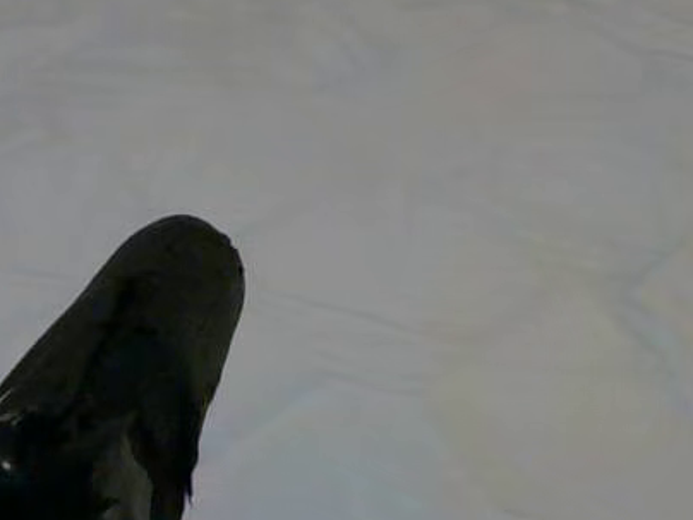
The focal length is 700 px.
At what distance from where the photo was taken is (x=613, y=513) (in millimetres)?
241

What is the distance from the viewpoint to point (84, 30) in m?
0.530

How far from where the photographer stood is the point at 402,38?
483 millimetres

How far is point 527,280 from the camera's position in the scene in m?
0.312

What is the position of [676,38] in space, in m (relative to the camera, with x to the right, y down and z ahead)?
(0.225, -0.151, 0.443)

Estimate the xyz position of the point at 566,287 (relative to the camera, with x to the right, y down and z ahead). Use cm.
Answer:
(9.9, 1.3, 30.7)

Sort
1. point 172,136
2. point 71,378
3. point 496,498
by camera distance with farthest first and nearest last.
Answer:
point 172,136 → point 496,498 → point 71,378

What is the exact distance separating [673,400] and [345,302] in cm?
14.2

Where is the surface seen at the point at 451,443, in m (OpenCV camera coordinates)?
(0.040, 0.068, 0.263)

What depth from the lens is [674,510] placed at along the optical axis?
0.783ft

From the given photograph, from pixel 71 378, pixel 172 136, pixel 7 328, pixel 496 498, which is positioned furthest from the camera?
pixel 172 136

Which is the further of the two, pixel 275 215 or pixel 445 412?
pixel 275 215

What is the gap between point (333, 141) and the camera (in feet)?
1.319

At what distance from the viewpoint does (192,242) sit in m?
0.094

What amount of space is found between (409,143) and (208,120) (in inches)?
4.94

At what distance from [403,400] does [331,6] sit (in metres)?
0.359

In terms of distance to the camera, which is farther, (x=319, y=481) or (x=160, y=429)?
(x=319, y=481)

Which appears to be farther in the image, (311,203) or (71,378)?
(311,203)

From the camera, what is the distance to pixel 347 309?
31.1cm

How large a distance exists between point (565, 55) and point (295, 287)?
0.255 m

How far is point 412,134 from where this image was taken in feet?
1.308

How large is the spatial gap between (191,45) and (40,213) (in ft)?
0.604

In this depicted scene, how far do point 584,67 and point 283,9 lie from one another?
23.7cm
